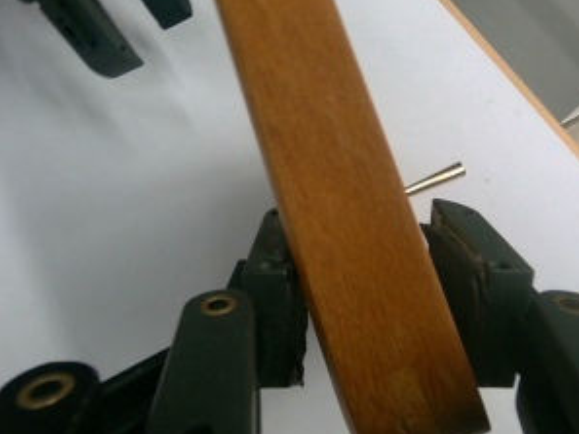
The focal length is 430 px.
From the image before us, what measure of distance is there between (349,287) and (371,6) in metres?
0.372

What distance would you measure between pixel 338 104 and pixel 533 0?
183.9cm

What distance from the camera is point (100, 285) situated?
195 mm

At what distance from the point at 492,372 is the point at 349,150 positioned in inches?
1.95

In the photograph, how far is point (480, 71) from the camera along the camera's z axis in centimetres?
38.3

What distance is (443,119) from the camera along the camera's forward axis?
1.077 ft

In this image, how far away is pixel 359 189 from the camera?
76 mm

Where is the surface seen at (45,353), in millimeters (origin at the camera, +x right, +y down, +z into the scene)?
(-95, 53, 176)

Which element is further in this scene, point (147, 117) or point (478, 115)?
point (478, 115)

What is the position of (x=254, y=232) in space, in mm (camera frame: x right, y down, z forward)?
(-18, 8, 230)

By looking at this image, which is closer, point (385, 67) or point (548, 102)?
point (385, 67)

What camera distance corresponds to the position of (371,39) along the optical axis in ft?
1.154

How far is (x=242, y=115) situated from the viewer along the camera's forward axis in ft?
0.876

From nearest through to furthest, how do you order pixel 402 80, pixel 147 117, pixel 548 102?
pixel 147 117
pixel 402 80
pixel 548 102

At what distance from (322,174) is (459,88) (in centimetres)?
33.2

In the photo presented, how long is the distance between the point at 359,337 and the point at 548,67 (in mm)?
1843

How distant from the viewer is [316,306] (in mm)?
73

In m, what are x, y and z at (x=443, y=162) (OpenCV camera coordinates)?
(0.114, -0.040, 0.303)

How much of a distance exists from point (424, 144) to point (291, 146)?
0.251m

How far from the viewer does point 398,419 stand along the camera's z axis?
0.068 metres

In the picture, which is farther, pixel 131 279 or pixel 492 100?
pixel 492 100

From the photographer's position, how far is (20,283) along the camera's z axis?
0.186 metres

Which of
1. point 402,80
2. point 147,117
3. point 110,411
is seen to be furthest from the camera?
point 402,80
